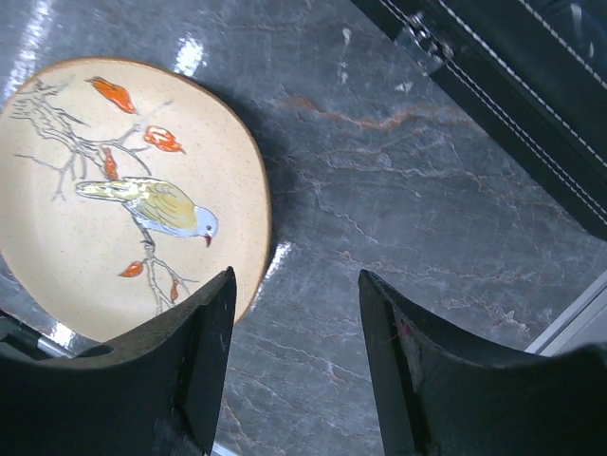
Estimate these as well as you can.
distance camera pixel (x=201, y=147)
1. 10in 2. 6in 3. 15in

1.

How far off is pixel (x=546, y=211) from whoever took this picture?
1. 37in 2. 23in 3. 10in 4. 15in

3.

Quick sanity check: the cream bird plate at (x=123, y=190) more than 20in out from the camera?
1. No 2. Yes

1.

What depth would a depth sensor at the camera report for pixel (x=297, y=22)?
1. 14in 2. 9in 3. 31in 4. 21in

2.

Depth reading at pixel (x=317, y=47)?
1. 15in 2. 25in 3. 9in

3.

